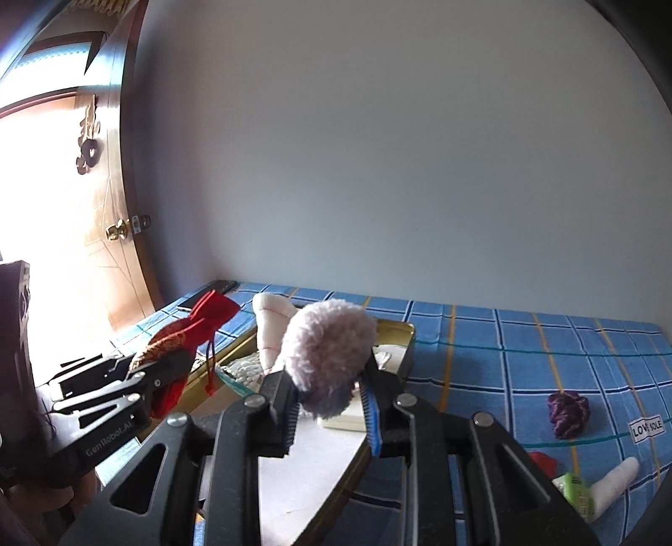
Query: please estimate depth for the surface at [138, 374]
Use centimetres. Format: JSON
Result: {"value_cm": 13.3}
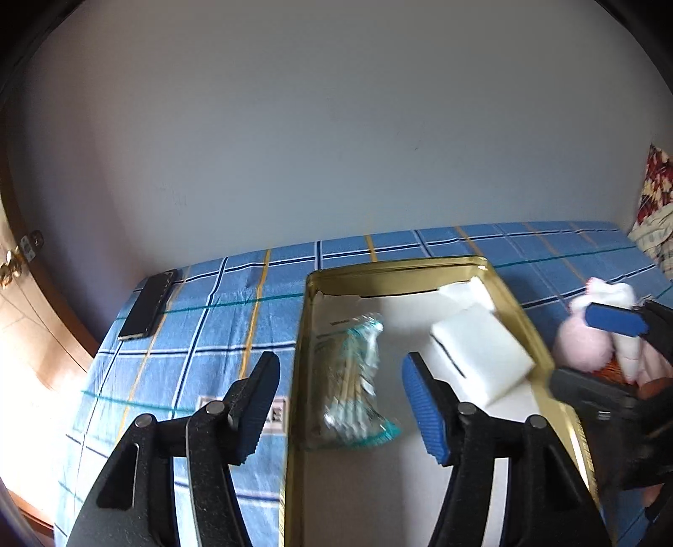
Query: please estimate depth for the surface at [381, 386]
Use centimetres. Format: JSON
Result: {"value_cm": 21.7}
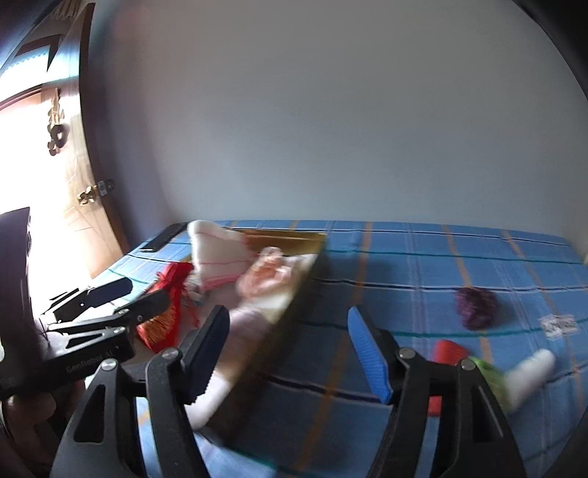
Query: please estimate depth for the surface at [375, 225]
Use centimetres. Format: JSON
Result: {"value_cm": 43.4}
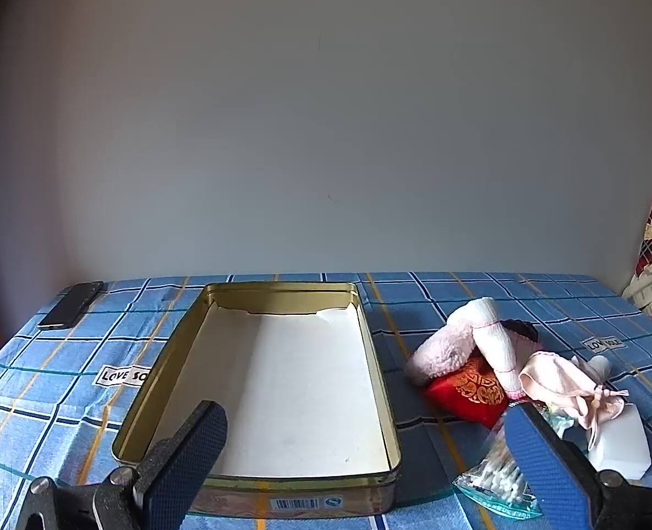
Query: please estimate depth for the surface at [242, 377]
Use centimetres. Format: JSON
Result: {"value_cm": 30.7}
